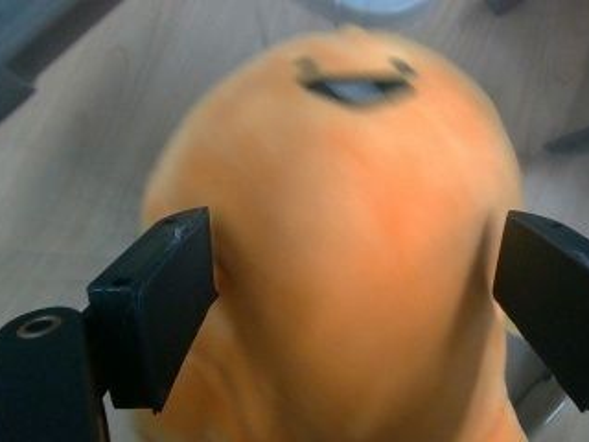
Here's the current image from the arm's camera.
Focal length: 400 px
Input: What distance is pixel (x=523, y=197) from the camera at? I need it in cm. Roughly is fine.
Output: About 19 cm.
Input: Estimate the distance from the camera to pixel (x=459, y=34). I need it in cm. Roughly is fine.
Output: About 21 cm.
Input: Please compute the straight-line distance between pixel (x=569, y=30) and pixel (x=523, y=197). I need it in cm. Roughly is fine.
Output: About 10 cm.
Input: At what distance from the camera does pixel (x=175, y=113) appear? I need it in cm. Roughly is fine.
Output: About 21 cm.
Input: Depth estimate for pixel (x=556, y=157), please. I need it in cm. Roughly is fine.
Output: About 20 cm.
Input: Depth of pixel (x=565, y=190) from the viewer? I need it in cm. Roughly is fine.
Output: About 19 cm.
Input: What's the depth to pixel (x=538, y=417)? I need it in cm. Roughly is fine.
Output: About 18 cm.
Input: How far does the camera sit from pixel (x=569, y=30)? I need it in cm. Roughly is fine.
Output: About 20 cm.
